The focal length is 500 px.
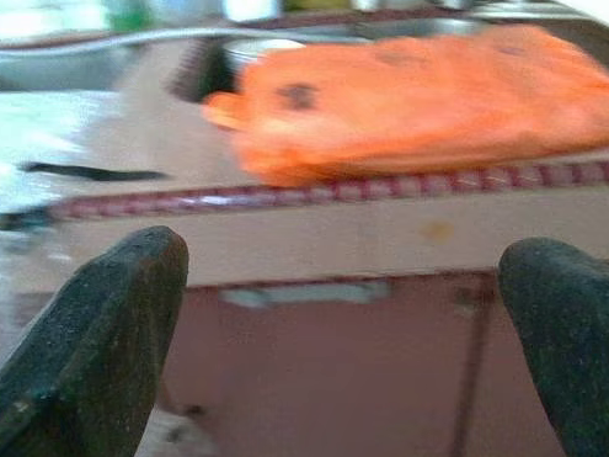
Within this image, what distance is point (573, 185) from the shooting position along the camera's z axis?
313 millimetres

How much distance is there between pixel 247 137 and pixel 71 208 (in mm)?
127

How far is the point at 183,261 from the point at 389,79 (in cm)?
26.8

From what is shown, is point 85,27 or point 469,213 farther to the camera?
point 85,27

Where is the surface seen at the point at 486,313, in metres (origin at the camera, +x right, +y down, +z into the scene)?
(0.166, 0.077, 0.455)

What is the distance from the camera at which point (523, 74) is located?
1.081 feet

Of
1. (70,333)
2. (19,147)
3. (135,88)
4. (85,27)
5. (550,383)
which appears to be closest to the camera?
(70,333)

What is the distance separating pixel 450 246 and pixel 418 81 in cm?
11.4

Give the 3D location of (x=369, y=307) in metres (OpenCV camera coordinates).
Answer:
(0.058, 0.070, 0.446)

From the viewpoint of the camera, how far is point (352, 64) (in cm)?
36.4

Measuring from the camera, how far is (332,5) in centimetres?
75.4

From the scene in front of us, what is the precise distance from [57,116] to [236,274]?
0.702 feet

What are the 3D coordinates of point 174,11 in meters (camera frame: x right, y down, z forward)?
(-0.196, -0.325, 0.725)

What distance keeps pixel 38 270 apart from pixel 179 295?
0.294 meters

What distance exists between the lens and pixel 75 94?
44.2 centimetres

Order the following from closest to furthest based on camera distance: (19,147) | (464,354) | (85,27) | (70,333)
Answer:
(70,333) → (19,147) → (464,354) → (85,27)

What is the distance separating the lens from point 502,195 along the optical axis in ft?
1.038

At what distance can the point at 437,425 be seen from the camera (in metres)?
0.563

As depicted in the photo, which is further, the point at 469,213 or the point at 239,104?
the point at 239,104

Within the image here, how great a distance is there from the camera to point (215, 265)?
35.3 centimetres

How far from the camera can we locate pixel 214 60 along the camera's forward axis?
2.122ft

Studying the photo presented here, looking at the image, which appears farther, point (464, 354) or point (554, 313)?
point (464, 354)

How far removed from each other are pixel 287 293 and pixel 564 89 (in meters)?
0.263
